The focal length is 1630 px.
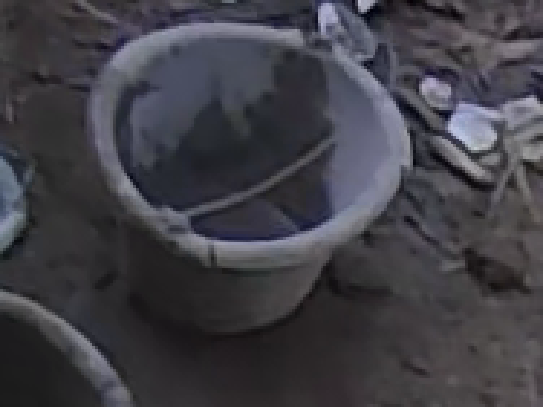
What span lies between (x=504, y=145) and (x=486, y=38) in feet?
0.45

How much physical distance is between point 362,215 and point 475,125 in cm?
30.4

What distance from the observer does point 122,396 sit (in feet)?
3.50

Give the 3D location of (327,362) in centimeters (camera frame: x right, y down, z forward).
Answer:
(4.5, 12.7, 131.4)

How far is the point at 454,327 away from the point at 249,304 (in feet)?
0.57

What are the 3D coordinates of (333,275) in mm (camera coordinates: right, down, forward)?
(51, 60, 1365)

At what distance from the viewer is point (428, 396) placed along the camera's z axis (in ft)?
4.28

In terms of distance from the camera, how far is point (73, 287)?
133.8cm

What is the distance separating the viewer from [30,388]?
3.806ft

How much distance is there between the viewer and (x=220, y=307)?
1.32 metres

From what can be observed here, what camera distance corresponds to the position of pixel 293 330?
1.33m

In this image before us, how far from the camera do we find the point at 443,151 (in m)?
1.48

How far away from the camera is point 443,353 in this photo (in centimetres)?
134.0

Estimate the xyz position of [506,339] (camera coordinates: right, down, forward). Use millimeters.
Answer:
(191, 111, 1358)

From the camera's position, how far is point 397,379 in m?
1.31
